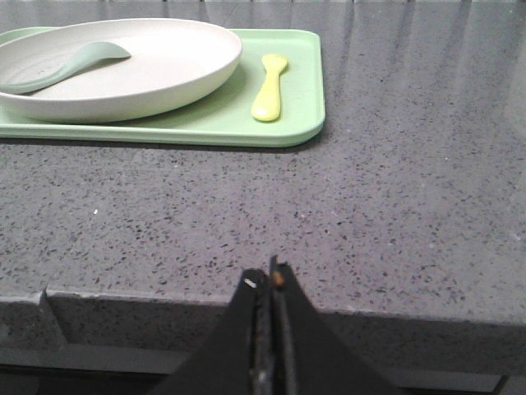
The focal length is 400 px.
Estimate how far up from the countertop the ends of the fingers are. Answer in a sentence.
I'd estimate 4.7 cm.

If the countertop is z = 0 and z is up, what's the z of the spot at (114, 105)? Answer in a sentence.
It's 2.8 cm up.

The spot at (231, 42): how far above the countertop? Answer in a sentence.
It's 2.9 cm up.

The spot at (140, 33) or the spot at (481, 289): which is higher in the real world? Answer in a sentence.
The spot at (140, 33) is higher.

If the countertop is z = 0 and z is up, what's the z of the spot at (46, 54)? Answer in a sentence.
Its height is 1.7 cm.

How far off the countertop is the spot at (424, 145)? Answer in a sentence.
Its height is 0.0 cm.

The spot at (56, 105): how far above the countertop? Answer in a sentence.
It's 3.0 cm up.

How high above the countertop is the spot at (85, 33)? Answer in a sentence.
It's 2.7 cm up.

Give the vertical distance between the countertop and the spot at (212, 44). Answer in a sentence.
Its height is 2.1 cm.

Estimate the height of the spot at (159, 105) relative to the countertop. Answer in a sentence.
Its height is 2.2 cm.

